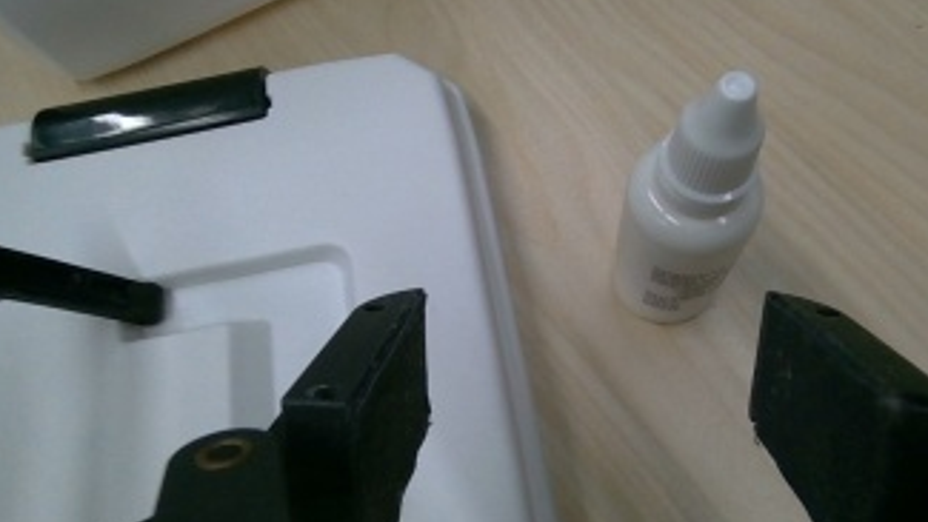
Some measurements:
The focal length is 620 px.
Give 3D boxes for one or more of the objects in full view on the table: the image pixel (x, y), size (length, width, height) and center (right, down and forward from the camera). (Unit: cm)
- white dropper bottle: [692, 203], [2.8, 2.0, 8.6], [4.9, -0.6, 13.9] cm

